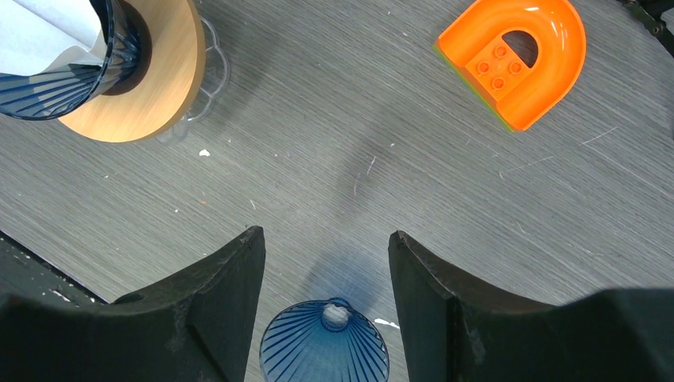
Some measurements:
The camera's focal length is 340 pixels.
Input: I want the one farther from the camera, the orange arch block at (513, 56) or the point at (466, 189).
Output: The point at (466, 189).
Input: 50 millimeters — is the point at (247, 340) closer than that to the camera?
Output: No.
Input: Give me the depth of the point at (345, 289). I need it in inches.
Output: 13 inches.
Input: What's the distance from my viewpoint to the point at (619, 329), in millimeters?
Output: 35 millimeters.
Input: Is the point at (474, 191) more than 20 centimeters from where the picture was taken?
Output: Yes.
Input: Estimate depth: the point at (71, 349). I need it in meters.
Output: 0.04 meters.
